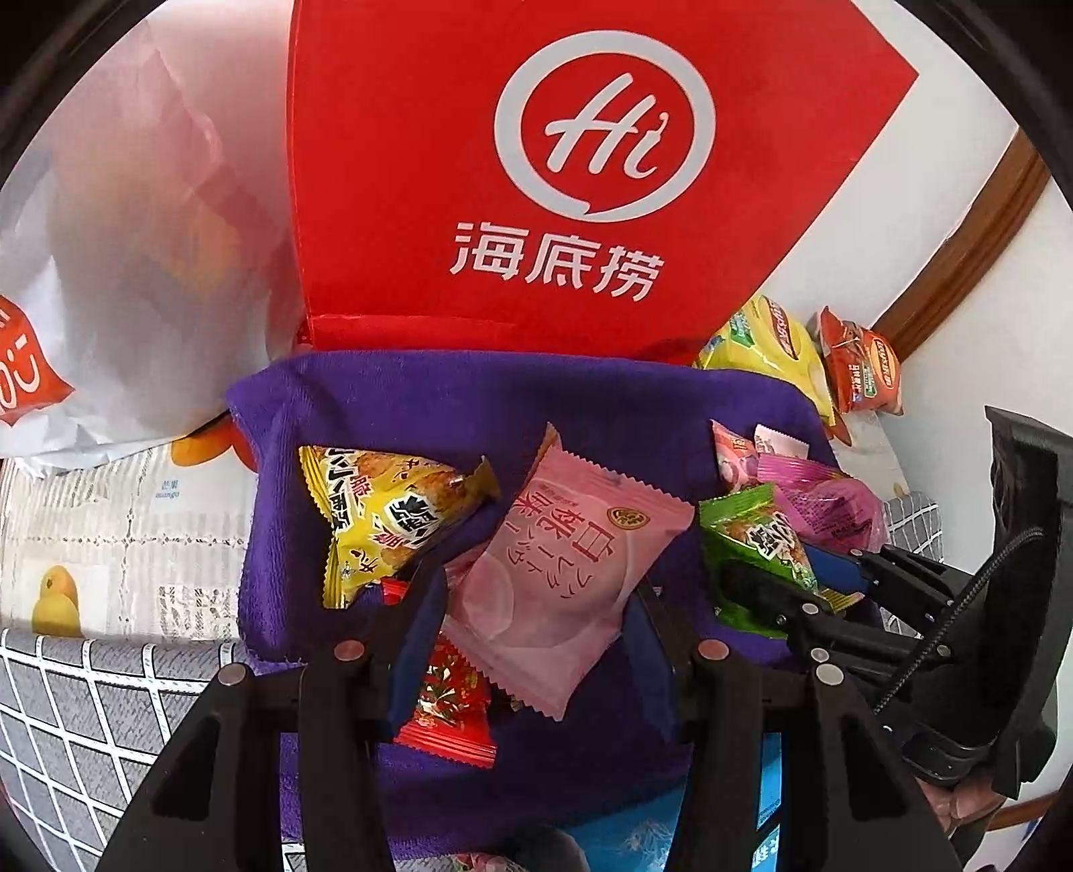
Tell me the coordinates of the white logo in the camera's frame of reference, where the axes are x right, y down, z forward, in inches.
Answer:
(0.2, -4.1, 5.2)
Using the camera axes x right, y down, z forward, what are the x, y, z coordinates of the pink peach snack packet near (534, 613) in inches?
Answer:
(0.1, 1.5, 4.0)
